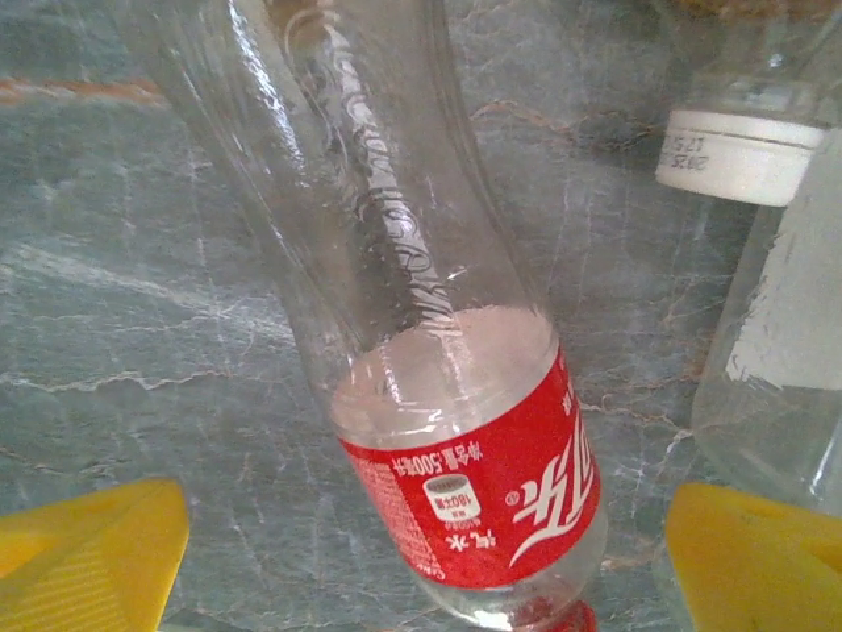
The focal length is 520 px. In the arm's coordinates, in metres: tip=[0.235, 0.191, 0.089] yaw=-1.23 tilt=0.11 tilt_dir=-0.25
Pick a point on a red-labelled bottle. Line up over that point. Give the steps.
Red-labelled bottle: pixel (462, 435)
Where the gripper would land: (423, 455)
Offset right in the picture ≈ 0.008 m
Offset up in the picture ≈ 0.005 m
Picture right, in the arm's axes = (cos(yaw), sin(yaw)) = (cos(-1.23), sin(-1.23)) = (0.334, -0.942)
Picture up, in the arm's axes = (-sin(yaw), cos(yaw)) = (0.942, 0.334)
Move = offset right × picture right + offset up × picture up = 0.008 × (0.334, -0.942) + 0.005 × (0.942, 0.334) = (0.007, -0.006) m
Target = tip + move = (0.235, 0.191) + (0.007, -0.006) = (0.242, 0.185) m
Length of the move = √(0.007² + (-0.006)²) = 0.009 m
Lined up before the move (within 0.02 m)? 0.009 < 0.02, so yes
